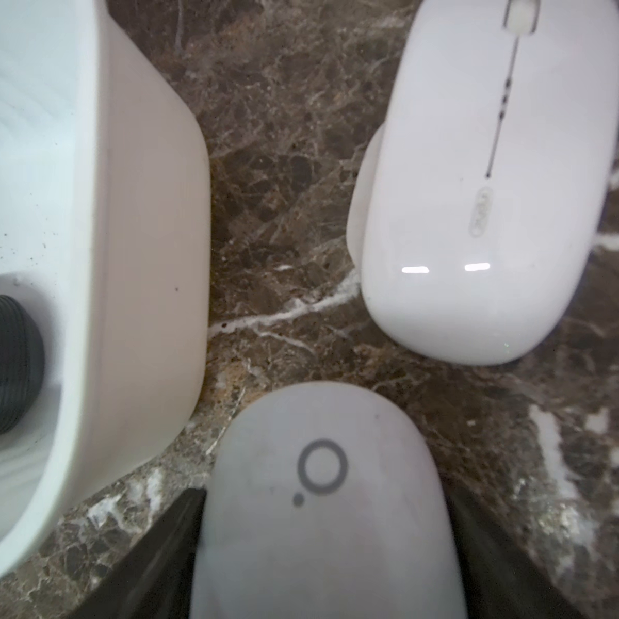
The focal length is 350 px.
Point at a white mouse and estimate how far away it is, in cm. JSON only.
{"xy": [355, 478], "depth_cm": 7.4}
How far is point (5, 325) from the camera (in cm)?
14.8
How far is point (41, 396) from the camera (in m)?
0.16
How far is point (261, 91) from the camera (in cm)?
14.1
